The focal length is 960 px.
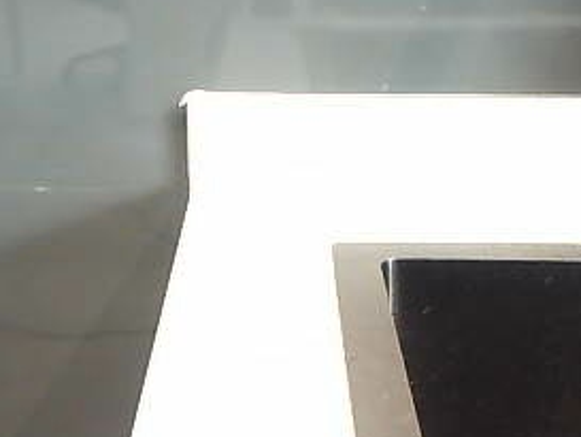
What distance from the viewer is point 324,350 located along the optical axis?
427 millimetres

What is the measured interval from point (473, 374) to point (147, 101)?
0.917ft

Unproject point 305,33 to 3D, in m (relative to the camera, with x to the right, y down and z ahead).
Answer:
(0.010, -0.121, 0.631)

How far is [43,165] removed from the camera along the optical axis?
0.66m

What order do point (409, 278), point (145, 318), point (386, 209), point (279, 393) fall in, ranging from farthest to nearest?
point (145, 318)
point (386, 209)
point (409, 278)
point (279, 393)

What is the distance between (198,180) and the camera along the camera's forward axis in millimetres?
652

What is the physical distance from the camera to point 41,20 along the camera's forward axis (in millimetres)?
626

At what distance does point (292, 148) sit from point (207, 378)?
267 mm

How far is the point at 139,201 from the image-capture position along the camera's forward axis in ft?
2.20

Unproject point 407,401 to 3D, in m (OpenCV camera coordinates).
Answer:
(0.046, 0.072, 0.381)

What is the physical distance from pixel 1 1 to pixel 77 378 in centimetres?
27.7

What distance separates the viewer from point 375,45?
2.080 ft

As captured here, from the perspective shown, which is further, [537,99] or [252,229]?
[537,99]

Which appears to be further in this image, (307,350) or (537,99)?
(537,99)

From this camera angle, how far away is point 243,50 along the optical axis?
635 mm

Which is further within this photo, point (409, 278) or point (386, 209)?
point (386, 209)

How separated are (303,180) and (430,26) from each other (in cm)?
13.0

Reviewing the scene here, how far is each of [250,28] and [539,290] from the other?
254mm

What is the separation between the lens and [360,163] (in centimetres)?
64.4

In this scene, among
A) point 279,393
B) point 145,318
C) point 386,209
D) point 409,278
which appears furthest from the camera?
point 145,318

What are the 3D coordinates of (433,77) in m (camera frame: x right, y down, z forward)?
(0.094, -0.093, 0.641)

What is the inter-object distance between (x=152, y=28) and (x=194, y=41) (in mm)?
29

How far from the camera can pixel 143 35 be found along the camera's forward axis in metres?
0.63
